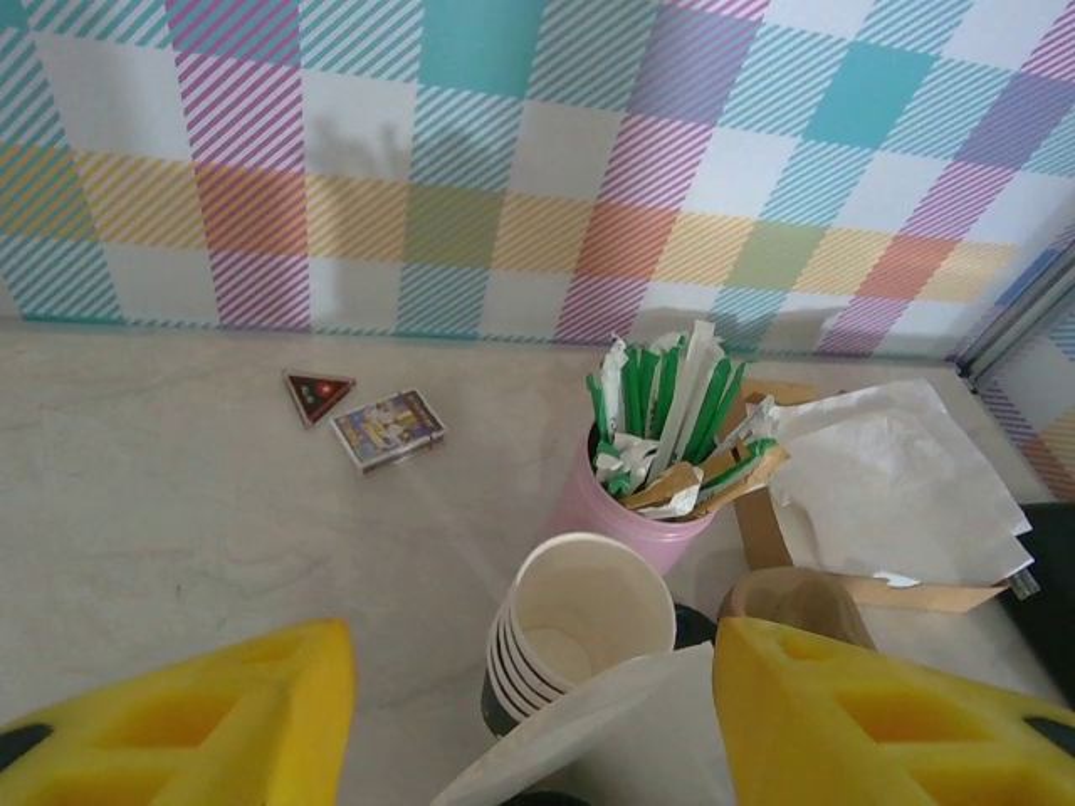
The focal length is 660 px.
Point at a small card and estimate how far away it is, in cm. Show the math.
Pixel: (397, 427)
Endpoints: (344, 447), (434, 413)
Apparent span = √((434 - 344)² + (447 - 413)²) = 96 px
True span ≈ 8.6 cm
Distance from the camera = focal length · true span / apparent span = 660 · 8.6 / 96 = 59.1 cm
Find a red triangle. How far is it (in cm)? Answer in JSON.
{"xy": [314, 393], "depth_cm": 60.6}
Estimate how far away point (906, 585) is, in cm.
55.0
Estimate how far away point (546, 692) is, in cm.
32.9
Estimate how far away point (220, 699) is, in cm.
7.0
